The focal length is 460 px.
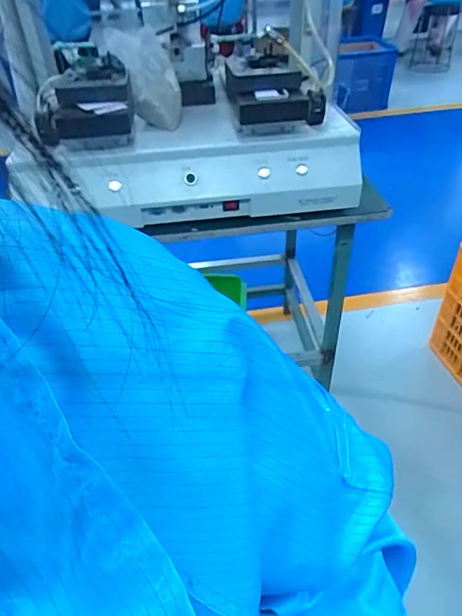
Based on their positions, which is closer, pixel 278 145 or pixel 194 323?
pixel 194 323

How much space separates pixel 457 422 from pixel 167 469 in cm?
142.9

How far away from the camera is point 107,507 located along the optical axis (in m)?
0.16

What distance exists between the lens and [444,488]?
1.25m

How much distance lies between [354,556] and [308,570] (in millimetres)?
32

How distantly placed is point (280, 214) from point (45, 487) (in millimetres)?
761

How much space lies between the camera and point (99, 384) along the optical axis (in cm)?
17.7

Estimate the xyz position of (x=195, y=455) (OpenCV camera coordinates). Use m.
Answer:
(-0.015, 0.062, 0.191)

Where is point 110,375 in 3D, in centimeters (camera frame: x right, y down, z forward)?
(-4.7, 2.6, 17.8)

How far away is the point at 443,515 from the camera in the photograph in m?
1.19

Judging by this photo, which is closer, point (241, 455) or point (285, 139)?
point (241, 455)

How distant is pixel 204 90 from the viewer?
38.95 inches

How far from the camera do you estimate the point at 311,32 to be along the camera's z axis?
990 mm

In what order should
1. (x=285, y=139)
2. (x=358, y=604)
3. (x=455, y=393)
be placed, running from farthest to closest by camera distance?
(x=455, y=393) → (x=285, y=139) → (x=358, y=604)

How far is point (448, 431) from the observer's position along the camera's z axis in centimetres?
138.7

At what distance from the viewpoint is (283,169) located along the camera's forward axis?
0.84 m

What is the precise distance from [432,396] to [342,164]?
942 mm

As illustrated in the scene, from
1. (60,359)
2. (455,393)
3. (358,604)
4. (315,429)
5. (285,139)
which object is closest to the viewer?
(60,359)

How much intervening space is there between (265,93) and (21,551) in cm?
78.7

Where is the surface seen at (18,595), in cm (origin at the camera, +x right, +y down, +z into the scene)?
(-7.3, 9.9, 15.6)

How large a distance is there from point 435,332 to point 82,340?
4.978 feet

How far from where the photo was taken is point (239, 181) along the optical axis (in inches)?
32.73

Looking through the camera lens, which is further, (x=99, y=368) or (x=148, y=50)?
(x=148, y=50)
